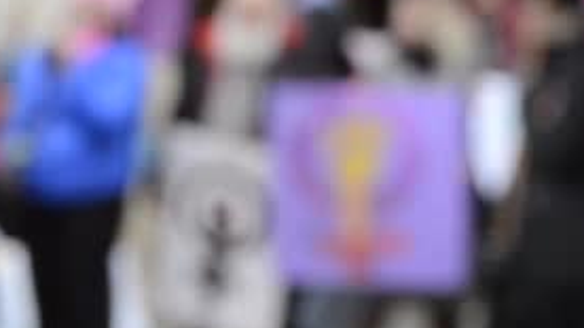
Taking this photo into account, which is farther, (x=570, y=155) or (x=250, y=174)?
(x=250, y=174)

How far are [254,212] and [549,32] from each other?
201cm

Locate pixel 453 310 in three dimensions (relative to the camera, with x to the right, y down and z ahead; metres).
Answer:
(0.60, 0.54, 10.31)

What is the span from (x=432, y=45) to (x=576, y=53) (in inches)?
77.3

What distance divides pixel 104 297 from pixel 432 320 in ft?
4.01

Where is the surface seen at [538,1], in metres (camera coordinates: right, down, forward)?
(0.78, -0.52, 8.90)

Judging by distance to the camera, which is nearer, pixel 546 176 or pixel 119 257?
pixel 546 176

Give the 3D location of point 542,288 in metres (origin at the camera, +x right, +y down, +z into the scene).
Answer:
(0.75, 0.37, 8.41)

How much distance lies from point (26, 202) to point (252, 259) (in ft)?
2.81

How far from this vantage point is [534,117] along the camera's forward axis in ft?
28.0

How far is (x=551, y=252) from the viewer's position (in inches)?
331

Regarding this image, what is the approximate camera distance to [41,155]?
995cm

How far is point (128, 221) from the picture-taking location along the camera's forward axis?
36.3 ft

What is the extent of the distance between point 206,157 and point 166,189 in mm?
257

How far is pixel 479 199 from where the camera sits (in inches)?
402

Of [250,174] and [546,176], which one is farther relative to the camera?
[250,174]

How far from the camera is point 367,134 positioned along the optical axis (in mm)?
10006

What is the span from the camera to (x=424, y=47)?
408 inches

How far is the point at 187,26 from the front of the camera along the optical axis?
1078cm

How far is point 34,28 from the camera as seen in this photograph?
48.0 feet

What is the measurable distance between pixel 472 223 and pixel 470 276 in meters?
0.20
